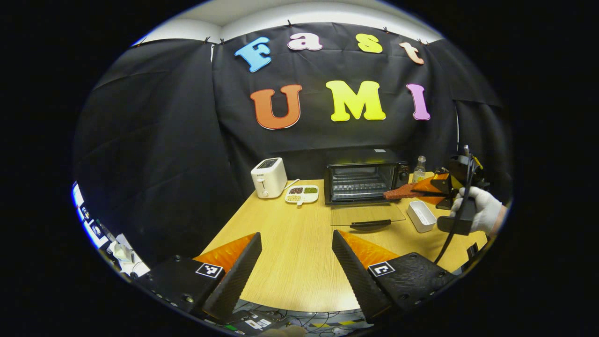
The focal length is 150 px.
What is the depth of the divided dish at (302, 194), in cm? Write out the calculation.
Physical size ~ 14.8 cm
Edge pixels: (285, 196), (318, 194)
Apparent size = sqrt((318 - 285)**2 + (196 - 194)**2) = 33 px
Distance = focal length * physical size / apparent size = 150 * 14.8 / 33 = 67.3 cm
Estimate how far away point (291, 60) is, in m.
0.65
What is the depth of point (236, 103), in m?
0.72
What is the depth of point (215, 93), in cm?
68.1
